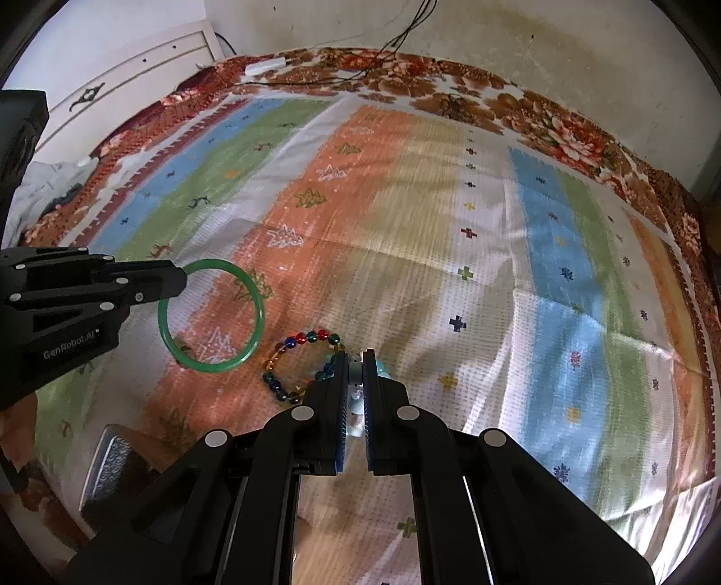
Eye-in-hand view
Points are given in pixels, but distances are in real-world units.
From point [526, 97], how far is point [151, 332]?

95.3 cm.

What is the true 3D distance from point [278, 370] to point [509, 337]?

20.2 cm.

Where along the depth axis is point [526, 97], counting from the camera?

52.7 cm.

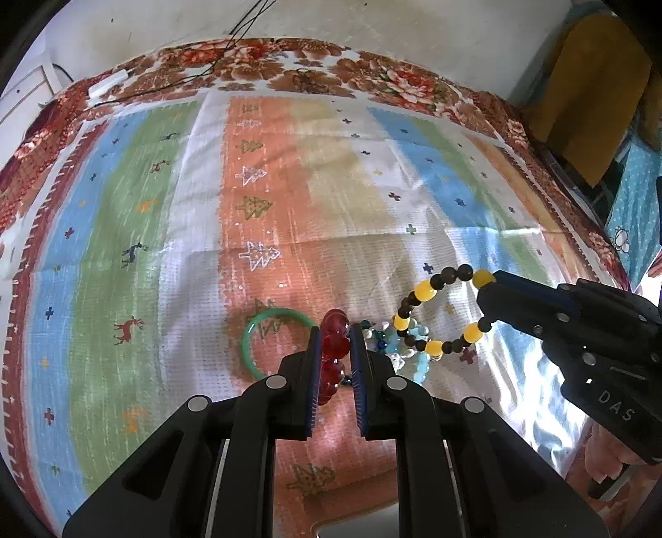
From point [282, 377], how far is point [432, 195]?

38.0 cm.

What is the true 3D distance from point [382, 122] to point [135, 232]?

51.1 cm.

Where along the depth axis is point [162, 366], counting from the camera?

16.8 cm.

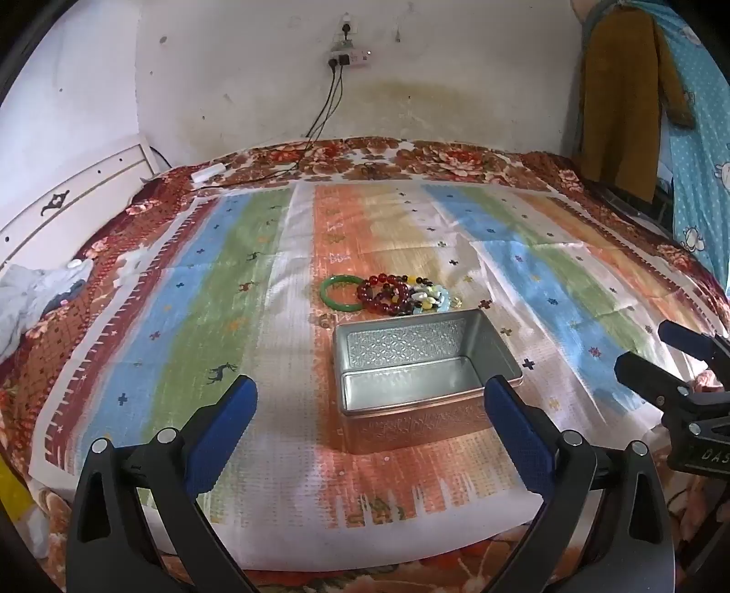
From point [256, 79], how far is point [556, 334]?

125.4 cm.

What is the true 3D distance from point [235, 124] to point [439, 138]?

87.0 cm.

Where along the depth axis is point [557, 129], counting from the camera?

98.3 cm.

